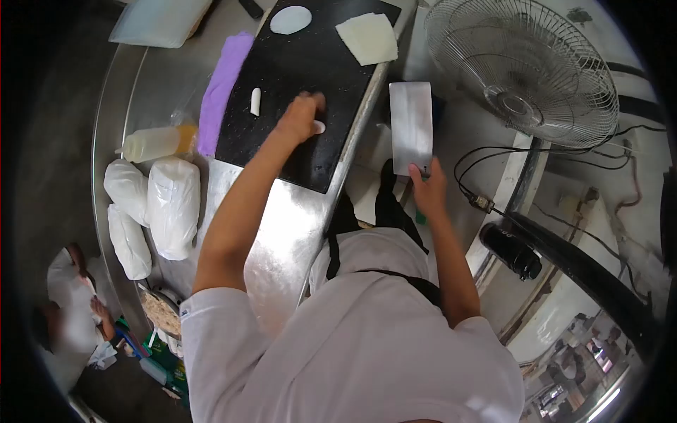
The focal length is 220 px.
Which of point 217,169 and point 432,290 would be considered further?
point 217,169

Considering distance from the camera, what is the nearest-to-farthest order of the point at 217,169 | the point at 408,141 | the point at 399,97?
the point at 399,97 → the point at 408,141 → the point at 217,169

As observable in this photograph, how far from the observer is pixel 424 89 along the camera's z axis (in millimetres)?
335

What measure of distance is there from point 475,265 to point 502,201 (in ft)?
0.78

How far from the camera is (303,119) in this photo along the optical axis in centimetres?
35.3

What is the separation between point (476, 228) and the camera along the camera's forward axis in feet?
1.99

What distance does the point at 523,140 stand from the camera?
479mm

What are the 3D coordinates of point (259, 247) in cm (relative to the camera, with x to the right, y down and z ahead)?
(-25.4, 7.6, 59.3)

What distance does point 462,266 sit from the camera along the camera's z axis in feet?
1.25

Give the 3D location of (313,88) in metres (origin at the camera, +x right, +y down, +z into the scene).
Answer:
(-0.076, -0.296, 0.417)

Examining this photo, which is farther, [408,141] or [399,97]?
[408,141]

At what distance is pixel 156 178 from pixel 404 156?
584mm

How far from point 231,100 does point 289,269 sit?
49.9 cm

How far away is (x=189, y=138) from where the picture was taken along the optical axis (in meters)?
0.43

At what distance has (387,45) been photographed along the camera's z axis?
1.244 ft

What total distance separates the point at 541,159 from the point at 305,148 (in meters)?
0.75

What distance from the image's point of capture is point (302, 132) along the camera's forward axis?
1.173 feet

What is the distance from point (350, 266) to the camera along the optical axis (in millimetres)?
463

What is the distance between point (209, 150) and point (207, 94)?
156 mm

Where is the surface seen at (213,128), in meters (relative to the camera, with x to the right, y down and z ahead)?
(-0.343, -0.239, 0.442)

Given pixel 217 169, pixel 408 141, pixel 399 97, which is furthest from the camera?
pixel 217 169

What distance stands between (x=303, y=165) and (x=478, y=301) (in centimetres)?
48.3
